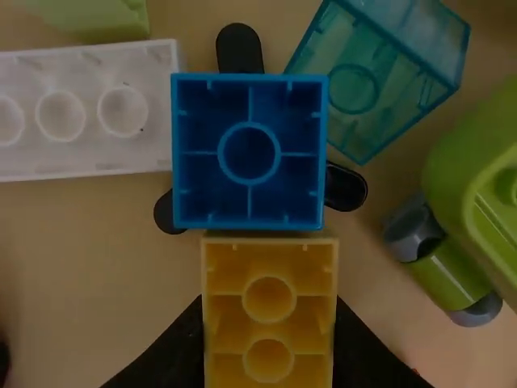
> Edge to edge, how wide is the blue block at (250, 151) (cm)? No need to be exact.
3 cm
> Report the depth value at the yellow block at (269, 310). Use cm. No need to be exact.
7 cm
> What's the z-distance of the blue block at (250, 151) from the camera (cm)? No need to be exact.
7 cm
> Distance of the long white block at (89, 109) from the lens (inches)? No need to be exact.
3 in
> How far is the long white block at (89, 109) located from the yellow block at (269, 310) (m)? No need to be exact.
0.07 m
